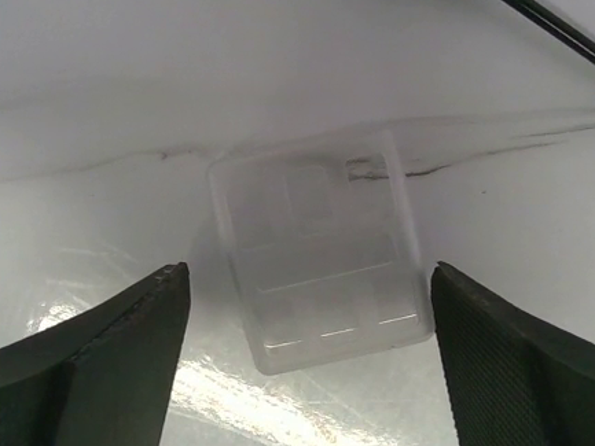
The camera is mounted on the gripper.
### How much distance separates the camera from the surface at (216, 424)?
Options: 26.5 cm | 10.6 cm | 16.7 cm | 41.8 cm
16.7 cm

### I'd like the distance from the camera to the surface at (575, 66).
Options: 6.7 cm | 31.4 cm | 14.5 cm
14.5 cm

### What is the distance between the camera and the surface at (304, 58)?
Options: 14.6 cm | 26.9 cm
14.6 cm

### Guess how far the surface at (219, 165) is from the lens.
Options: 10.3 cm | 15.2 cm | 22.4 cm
15.2 cm

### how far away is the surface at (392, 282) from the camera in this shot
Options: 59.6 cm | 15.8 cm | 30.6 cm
15.8 cm

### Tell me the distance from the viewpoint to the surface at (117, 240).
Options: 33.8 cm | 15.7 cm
15.7 cm

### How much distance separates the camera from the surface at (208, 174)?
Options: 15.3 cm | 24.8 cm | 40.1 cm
15.3 cm

